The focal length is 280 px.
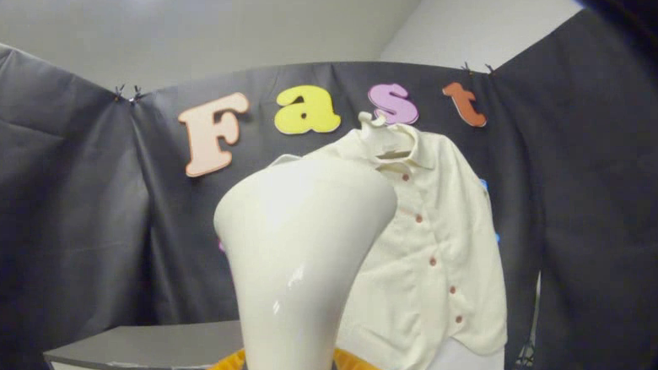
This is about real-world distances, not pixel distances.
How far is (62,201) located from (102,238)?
0.643 ft

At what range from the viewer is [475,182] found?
0.587m

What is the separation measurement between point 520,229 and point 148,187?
4.565 feet

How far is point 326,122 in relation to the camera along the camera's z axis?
0.947 metres

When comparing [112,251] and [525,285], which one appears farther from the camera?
[525,285]

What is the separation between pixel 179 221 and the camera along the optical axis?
0.759m

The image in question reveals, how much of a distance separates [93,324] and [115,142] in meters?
0.730

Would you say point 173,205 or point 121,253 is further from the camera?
point 173,205

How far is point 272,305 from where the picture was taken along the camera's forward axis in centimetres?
8.9

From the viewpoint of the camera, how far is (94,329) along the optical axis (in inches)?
17.42

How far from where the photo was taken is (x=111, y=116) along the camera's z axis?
0.817m

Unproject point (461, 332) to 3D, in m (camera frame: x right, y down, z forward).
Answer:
(0.274, 0.308, 0.421)

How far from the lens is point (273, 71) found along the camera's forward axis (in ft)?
3.397

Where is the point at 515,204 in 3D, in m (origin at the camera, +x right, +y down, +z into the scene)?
(0.764, 0.046, 0.945)

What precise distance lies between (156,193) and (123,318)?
46.7 centimetres

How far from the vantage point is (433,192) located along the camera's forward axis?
0.545 m

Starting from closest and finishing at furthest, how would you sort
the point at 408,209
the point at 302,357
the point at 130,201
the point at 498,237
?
the point at 302,357, the point at 408,209, the point at 130,201, the point at 498,237

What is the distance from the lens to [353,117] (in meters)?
0.977

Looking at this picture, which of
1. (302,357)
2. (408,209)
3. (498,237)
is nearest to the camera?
(302,357)

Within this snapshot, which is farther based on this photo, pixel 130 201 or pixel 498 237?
pixel 498 237

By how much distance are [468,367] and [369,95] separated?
1.035 metres

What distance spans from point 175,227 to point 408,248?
677 mm

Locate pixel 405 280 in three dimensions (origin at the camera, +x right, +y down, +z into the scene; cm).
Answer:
(14.0, 18.5, 44.9)
